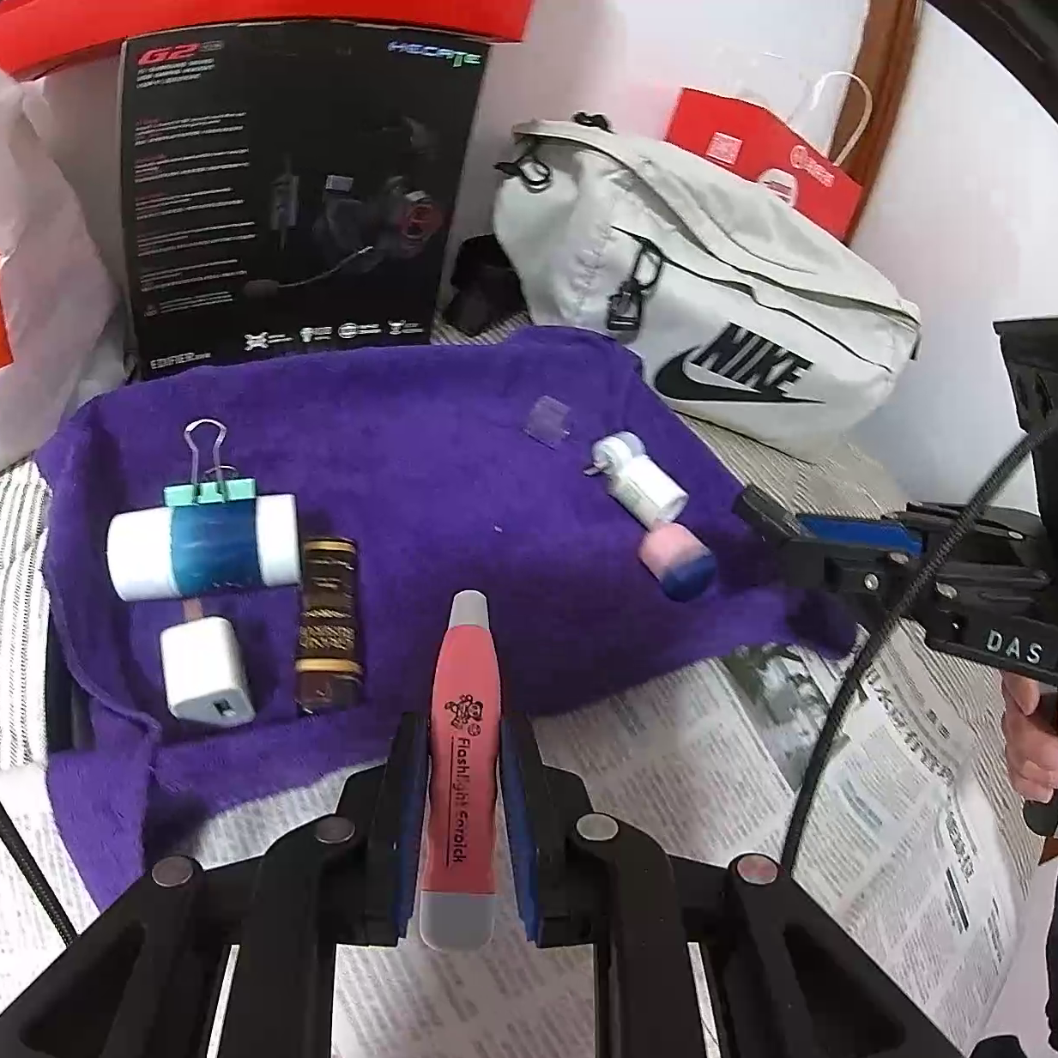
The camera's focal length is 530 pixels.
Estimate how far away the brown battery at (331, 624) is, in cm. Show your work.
Real span ≈ 2.3 cm
Edge pixels: (299, 625), (360, 624)
Span in the image = √((360 - 299)² + (625 - 624)²) = 61 px
Distance from the camera = focal length · real span / span in the image = 530 · 2.3 / 61 = 20.0 cm
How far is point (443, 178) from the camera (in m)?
0.255
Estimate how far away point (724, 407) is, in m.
0.344
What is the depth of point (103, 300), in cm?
22.2
